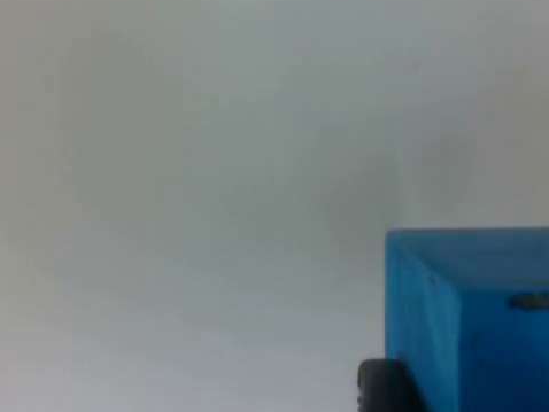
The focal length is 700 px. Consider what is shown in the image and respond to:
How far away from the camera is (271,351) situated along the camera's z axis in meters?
0.210

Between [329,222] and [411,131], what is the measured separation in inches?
1.41

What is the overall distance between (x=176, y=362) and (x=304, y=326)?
0.131 feet

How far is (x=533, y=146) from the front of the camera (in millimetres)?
206

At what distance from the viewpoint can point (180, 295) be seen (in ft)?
0.685

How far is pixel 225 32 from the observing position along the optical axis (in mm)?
203

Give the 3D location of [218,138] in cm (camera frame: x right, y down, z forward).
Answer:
(-1.6, -2.0, 20.5)

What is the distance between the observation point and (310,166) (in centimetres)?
20.6

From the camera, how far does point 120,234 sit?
208mm

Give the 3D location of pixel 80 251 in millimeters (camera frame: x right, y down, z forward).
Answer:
(-57, 14, 208)

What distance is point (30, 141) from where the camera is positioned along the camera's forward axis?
206 millimetres

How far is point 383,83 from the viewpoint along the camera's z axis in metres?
0.204

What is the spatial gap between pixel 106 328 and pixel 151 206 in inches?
1.54

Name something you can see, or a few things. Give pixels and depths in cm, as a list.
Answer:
- blue cube (516,354): 7.9 cm

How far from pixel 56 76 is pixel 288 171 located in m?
0.072
